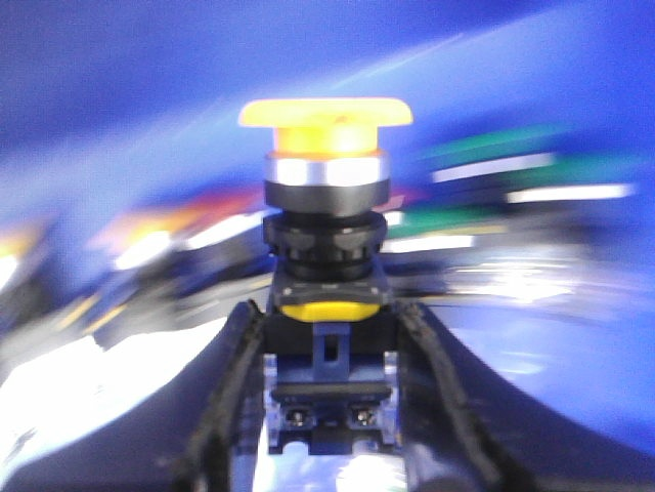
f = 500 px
The camera sees point (208, 129) at a depth of 251 mm.
When point (427, 359) and point (488, 48) are compared by camera distance, the farther is point (488, 48).
Point (551, 96) has a depth from the camera of 239 mm.
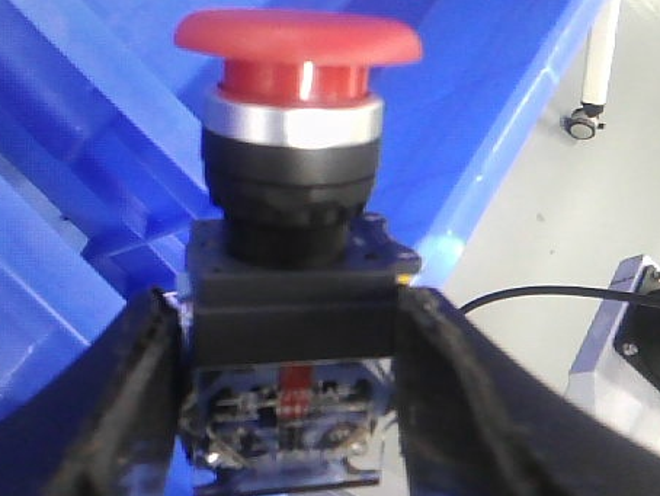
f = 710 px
The camera sees point (369, 15) at a depth of 474 mm.
When point (63, 83) and point (319, 207) are compared by camera distance, the farther is point (63, 83).
Point (337, 467) has a depth from the camera of 124 mm.
